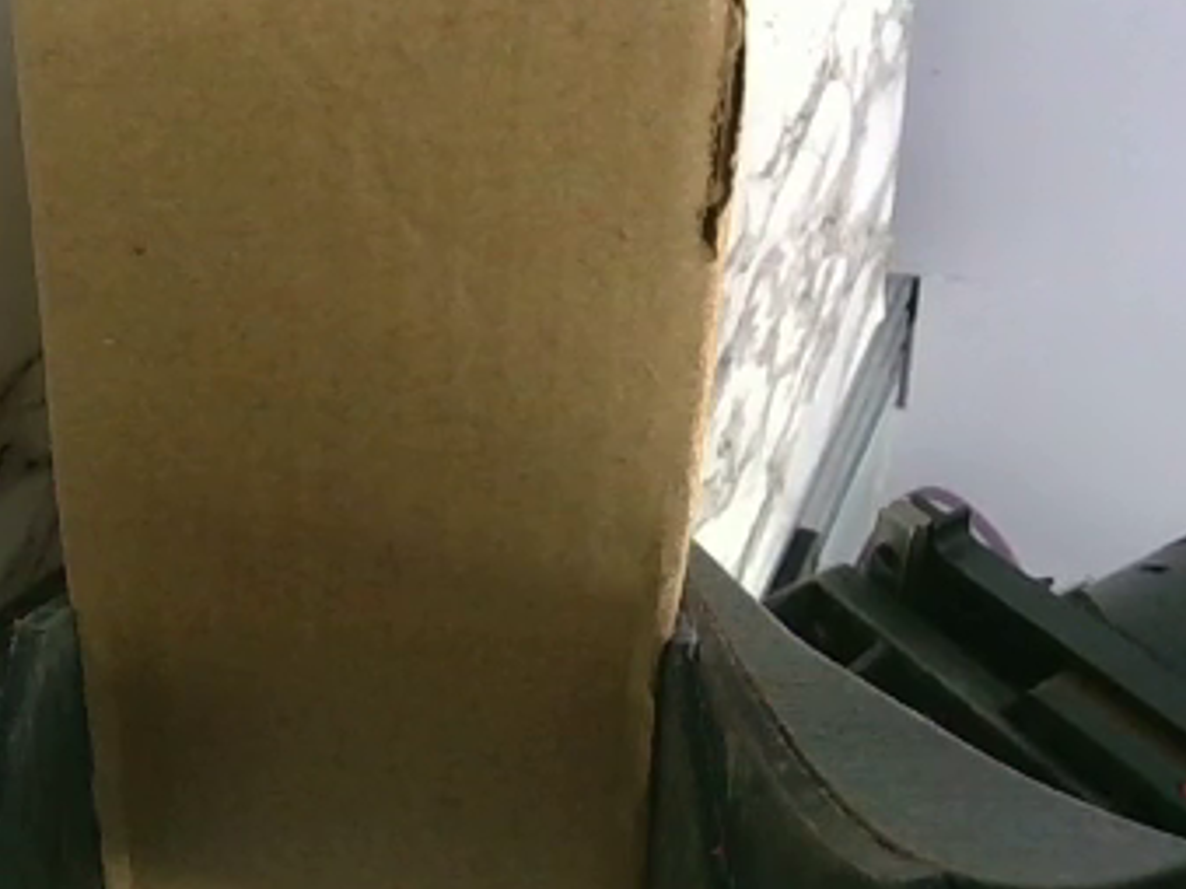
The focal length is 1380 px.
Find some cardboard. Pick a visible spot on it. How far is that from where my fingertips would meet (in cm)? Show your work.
Where the fingertips would meet: at (383, 560), depth ≈ 14.9 cm
Cardboard: at (379, 99), depth ≈ 9.6 cm
Ahead = object depth − fingertip depth = 9.6 − 14.9 = -5.3 cm
Right of the fingertips ≈ 0.2 cm
Down from the fingertips ≈ -3.9 cm
Distance = √(ahead² + right² + down²) = √((-5.3)² + 0.2² + (-3.9)²) = 6.6 cm
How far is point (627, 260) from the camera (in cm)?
9.9
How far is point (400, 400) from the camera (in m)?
0.104
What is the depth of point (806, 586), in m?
0.280
